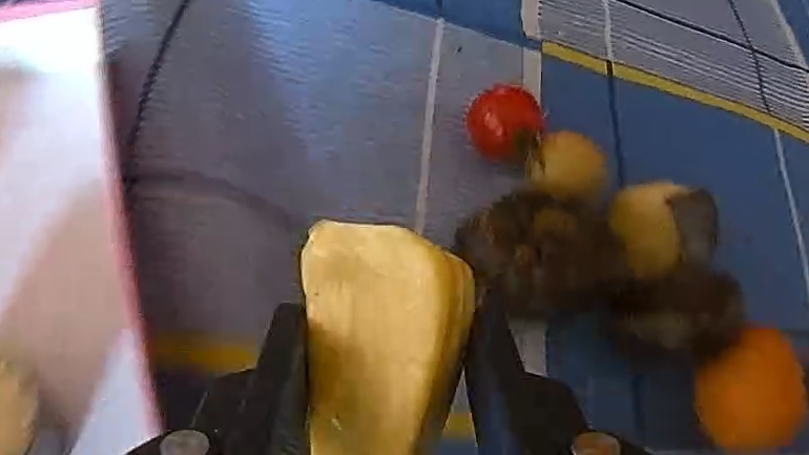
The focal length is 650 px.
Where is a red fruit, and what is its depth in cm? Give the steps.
Location: (504, 120)
Opposite edges: (478, 149), (528, 93)
Size in pixels = √((528 - 478)² + (149 - 93)²) = 75 px
Physical size ≈ 2.6 cm
Depth = focal length × physical size / size in pixels = 650 × 2.6 / 75 = 22.5 cm
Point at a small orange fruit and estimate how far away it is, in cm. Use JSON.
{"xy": [749, 395], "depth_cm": 15.9}
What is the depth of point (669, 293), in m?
0.173
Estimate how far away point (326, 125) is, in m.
0.211
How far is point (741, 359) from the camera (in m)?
0.165
